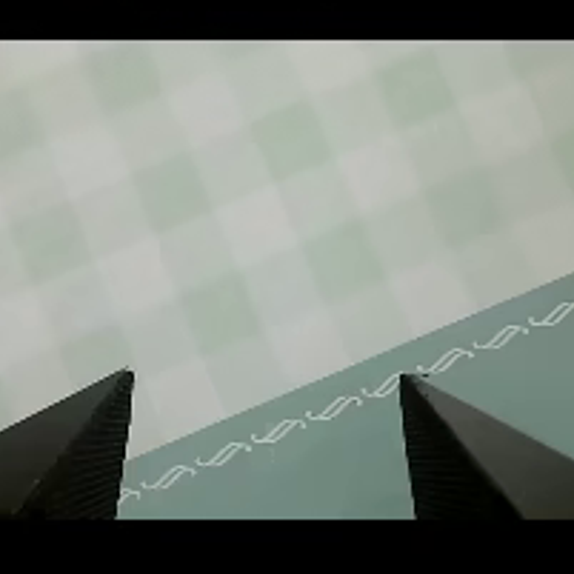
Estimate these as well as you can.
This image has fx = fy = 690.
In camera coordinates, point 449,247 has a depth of 39.9 cm.
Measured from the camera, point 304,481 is 39.2 cm away.
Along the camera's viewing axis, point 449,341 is 39.5 cm out.
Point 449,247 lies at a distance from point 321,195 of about 8.0 cm.
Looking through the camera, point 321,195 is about 40.2 cm away.
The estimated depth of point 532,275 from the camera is 39.7 cm.
